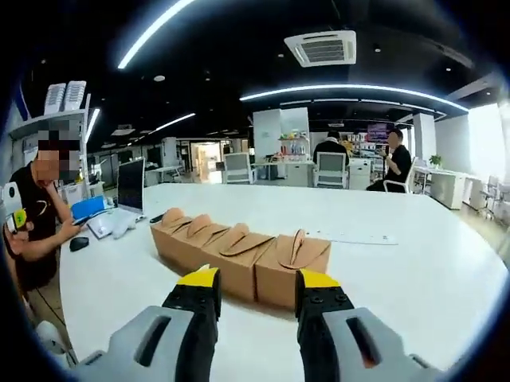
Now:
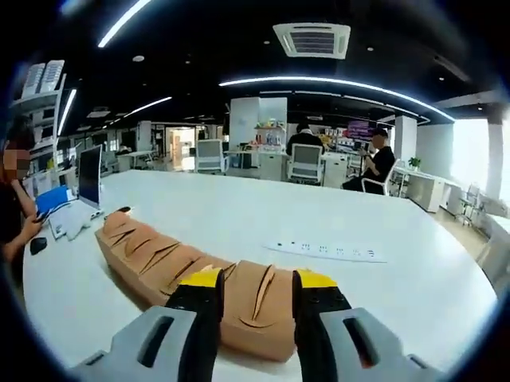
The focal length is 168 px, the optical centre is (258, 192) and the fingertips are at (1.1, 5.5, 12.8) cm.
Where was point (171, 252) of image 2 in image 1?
[225, 233]
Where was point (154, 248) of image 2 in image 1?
[211, 231]
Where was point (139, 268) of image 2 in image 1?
[200, 244]
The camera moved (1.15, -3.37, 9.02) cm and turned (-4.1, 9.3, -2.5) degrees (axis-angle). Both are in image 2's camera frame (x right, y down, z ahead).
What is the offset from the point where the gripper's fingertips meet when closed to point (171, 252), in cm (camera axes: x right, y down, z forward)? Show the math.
Same point in image 1: (225, 233)
Lens distortion: too large to triangulate
Estimated depth ≈ 20.1 cm
Right of the camera ≈ -12.0 cm
Down from the camera ≈ 8.4 cm
From the fingertips = (right, down, depth) − fingertips = (-12.0, 8.4, 20.1) − (1.1, 5.5, 12.8) = (-13.1, 2.9, 7.3) cm
Between the fingers? no
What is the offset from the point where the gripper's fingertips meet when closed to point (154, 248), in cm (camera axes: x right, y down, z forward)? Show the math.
Same point in image 1: (211, 231)
Lens distortion: too large to triangulate
Estimated depth ≈ 20.4 cm
Right of the camera ≈ -15.4 cm
Down from the camera ≈ 8.4 cm
From the fingertips = (right, down, depth) − fingertips = (-15.4, 8.4, 20.4) − (1.1, 5.5, 12.8) = (-16.5, 2.9, 7.6) cm
Between the fingers? no
